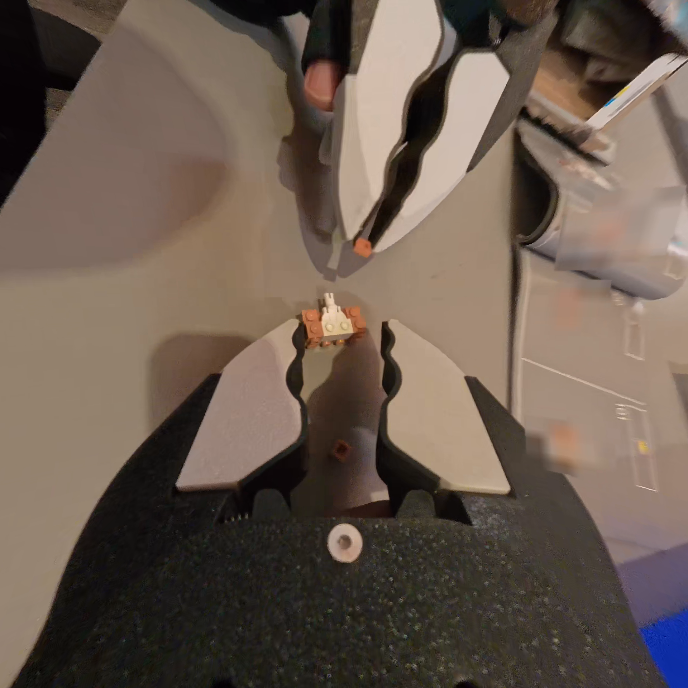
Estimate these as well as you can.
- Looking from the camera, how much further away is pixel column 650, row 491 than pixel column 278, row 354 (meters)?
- 0.093 m
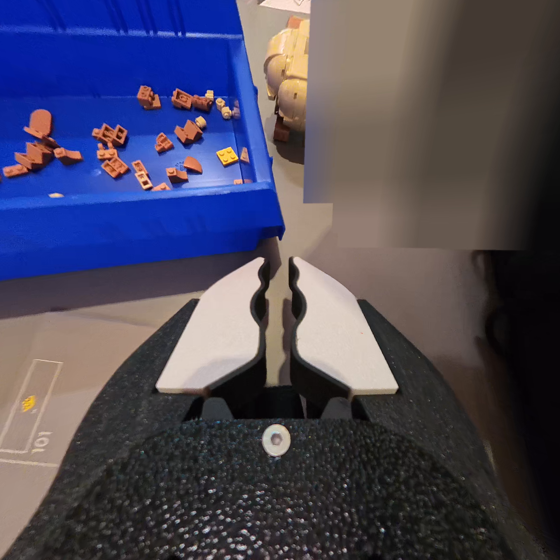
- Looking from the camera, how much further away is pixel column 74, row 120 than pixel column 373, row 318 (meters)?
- 0.140 m
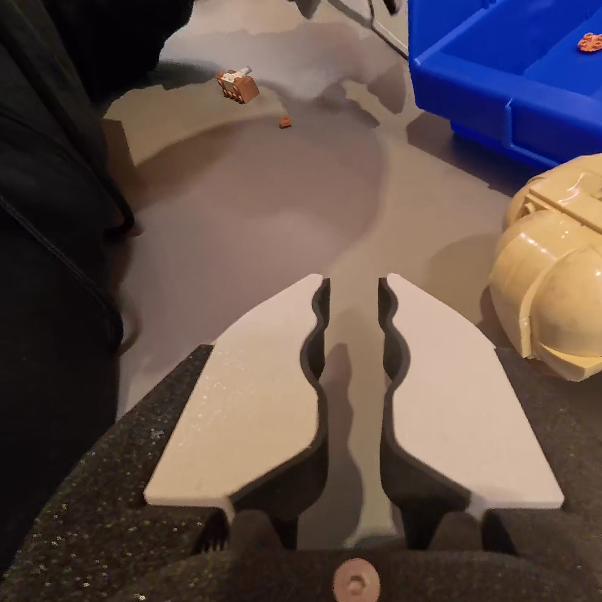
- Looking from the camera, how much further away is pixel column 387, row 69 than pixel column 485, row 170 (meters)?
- 0.086 m
